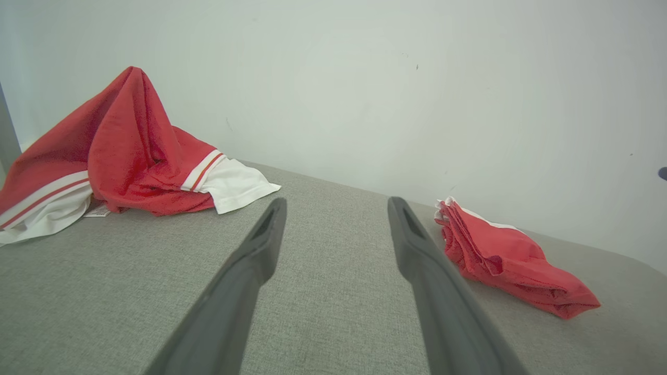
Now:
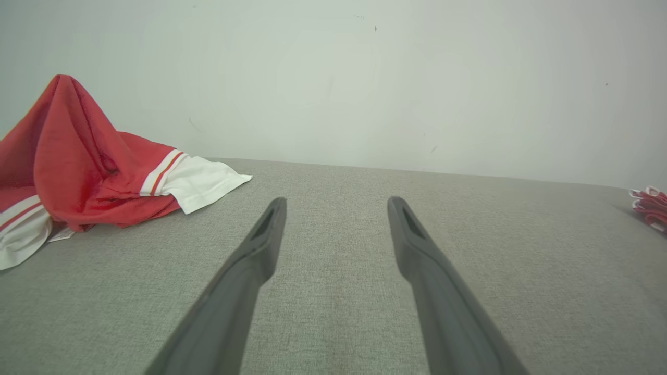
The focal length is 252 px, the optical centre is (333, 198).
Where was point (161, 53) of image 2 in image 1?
[214, 55]
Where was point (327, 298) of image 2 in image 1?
[344, 322]
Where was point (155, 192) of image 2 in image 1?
[195, 189]
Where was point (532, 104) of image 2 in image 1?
[557, 163]
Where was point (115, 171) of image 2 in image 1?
[160, 161]
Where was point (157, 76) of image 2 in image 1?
[205, 75]
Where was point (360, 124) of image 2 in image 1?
[388, 153]
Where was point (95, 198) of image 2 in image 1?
[138, 184]
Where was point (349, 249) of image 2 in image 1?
[369, 277]
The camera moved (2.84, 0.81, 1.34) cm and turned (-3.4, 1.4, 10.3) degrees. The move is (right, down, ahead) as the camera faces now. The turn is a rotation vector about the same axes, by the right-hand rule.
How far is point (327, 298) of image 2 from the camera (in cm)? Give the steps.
Match in image 1: (344, 322)
Lens distortion: small
Without the rotation = (344, 322) rotated by (3.4, -1.4, -10.3) degrees = (358, 301)
Parallax in x = 358 − 327 = 31 px
Pixels from centre = 358 − 333 = 25 px
Depth = (focal length × move right − pixels from centre × move ahead) ÷ parallax = (252 × 2.84 − 25 × 1.34) ÷ 31 = (715.68 − 33.5) ÷ 31 = 682.18 ÷ 31 = 22.0 cm
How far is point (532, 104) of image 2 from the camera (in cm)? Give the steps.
Match in image 1: (557, 163)
Lens distortion: too large to triangulate
Depth ≈ 57.9 cm
